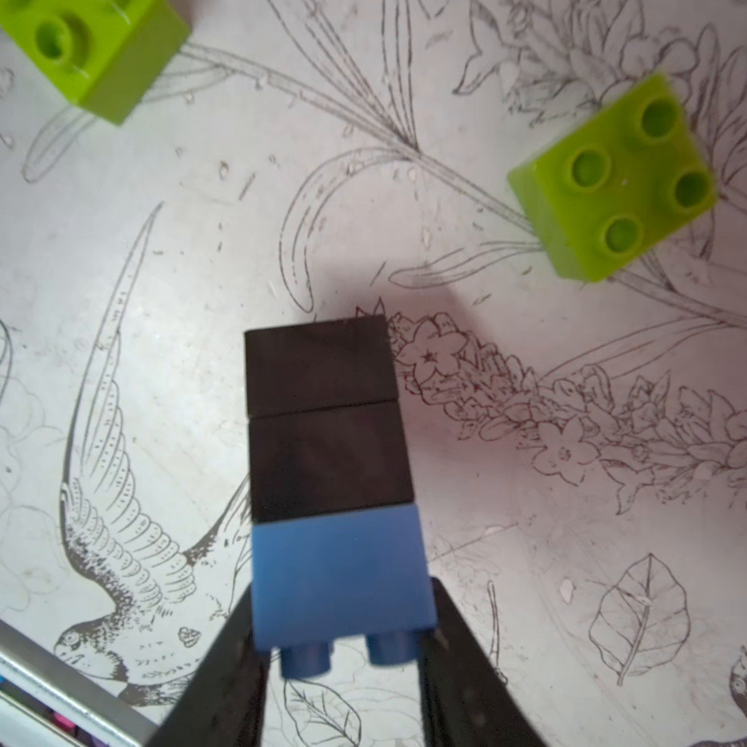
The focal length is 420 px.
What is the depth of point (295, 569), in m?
0.076
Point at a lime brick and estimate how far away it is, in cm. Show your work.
Location: (619, 184)
Opposite edges: (579, 128), (655, 242)
Apparent span = sqrt((655 - 579)^2 + (242 - 128)^2) = 137 px
Physical span: about 3.1 cm
Distance = focal length * physical span / apparent span = 420 * 3.1 / 137 = 9.5 cm
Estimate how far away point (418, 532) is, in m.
0.078
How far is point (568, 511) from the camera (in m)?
0.137
